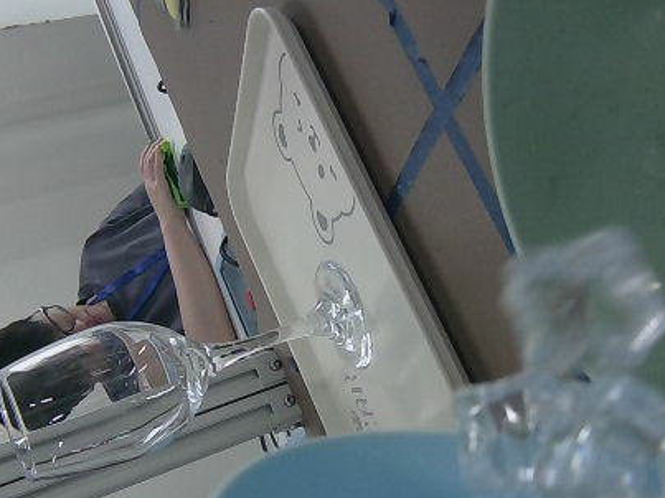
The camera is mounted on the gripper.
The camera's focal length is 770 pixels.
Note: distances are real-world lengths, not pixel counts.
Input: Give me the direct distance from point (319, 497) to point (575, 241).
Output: The distance from point (319, 497) to point (575, 241) is 8.5 centimetres.
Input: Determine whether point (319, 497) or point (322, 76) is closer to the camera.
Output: Out of point (319, 497) and point (322, 76), closest to the camera is point (319, 497).
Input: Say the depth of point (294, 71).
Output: Point (294, 71) lies at roughly 43.5 centimetres from the camera.
